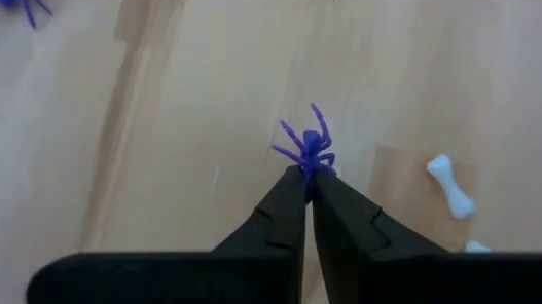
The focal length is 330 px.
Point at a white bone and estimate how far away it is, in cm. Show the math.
Location: (452, 188)
Endpoints: (434, 158), (467, 217)
Apparent size = sqrt((467 - 434)^2 + (217 - 158)^2) = 68 px
Actual size: about 2.6 cm
Distance = focal length * actual size / apparent size = 330 * 2.6 / 68 = 12.6 cm
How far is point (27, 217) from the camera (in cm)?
11.6
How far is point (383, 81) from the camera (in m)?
0.136
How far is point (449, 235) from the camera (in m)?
0.130
